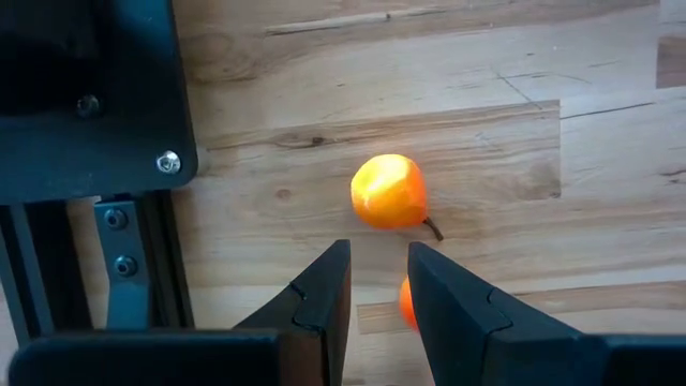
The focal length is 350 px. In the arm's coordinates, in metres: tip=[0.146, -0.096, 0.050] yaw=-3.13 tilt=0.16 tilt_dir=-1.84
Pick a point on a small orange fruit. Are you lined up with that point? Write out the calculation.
Small orange fruit: at (387, 186)
Where the gripper would land: (367, 227)
Offset right in the picture ≈ 0.006 m
Offset up in the picture ≈ 0.017 m
Picture right, in the arm's axes = (cos(yaw), sin(yaw)) = (cos(-3.13), sin(-3.13)) = (-1.000, -0.012)
Picture up, in the arm's axes = (-sin(yaw), cos(yaw)) = (0.012, -1.000)
Move = offset right * picture right + offset up * picture up = 0.006 * (-1.000, -0.012) + 0.017 * (0.012, -1.000) = (-0.006, -0.017) m
New position = tip + move = (0.146, -0.096) + (-0.006, -0.017) = (0.140, -0.113) m
Length of the move = sqrt((-0.006)^2 + (-0.017)^2) = 0.018 m
Lined up (within 0.02 m)? 0.018 < 0.02, so yes
